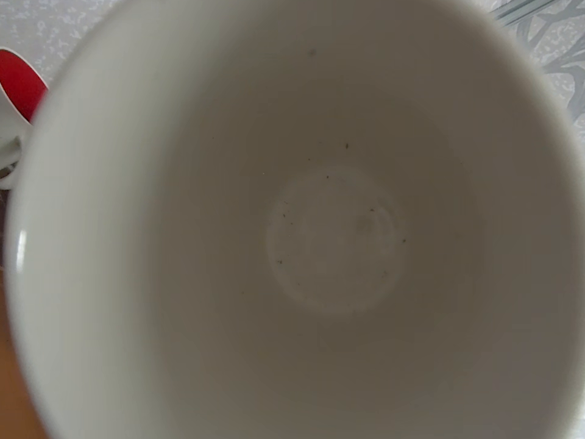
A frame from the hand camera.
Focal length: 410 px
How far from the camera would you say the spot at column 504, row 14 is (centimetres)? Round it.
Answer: 87 cm
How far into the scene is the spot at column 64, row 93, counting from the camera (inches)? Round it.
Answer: 2 in
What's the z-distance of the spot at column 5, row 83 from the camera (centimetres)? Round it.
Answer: 39 cm
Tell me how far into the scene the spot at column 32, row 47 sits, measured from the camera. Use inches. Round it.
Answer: 20 in
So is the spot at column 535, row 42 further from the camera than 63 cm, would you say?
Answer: yes
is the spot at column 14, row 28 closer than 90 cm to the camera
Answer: yes
